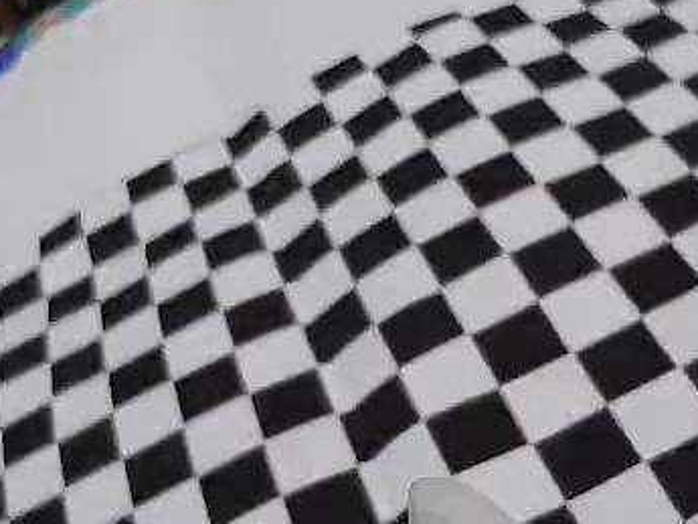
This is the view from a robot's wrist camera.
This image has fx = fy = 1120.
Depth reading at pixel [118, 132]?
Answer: 476 mm.
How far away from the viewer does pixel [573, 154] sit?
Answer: 334 mm.
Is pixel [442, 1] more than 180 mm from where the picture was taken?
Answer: Yes.
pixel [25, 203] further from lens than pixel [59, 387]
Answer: Yes.
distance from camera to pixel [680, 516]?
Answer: 230 mm.
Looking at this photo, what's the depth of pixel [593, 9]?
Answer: 391 mm.
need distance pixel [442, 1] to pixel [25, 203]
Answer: 197 mm.
